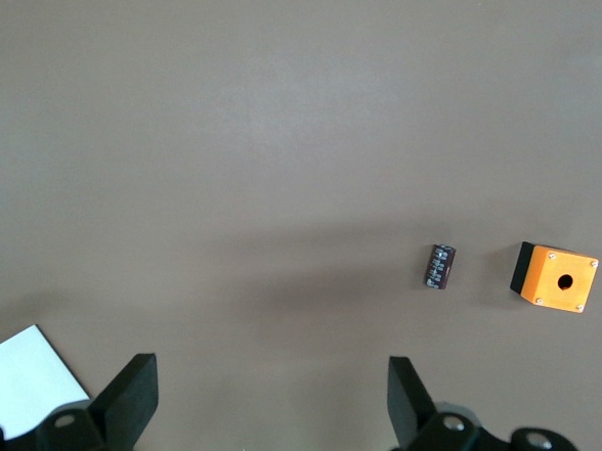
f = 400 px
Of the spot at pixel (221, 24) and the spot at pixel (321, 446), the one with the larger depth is the spot at pixel (321, 446).
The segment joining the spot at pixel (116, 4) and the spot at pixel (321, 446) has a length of 735 mm.
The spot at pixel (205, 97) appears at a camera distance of 557 mm.
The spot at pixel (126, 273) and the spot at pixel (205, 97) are 290 mm apart.
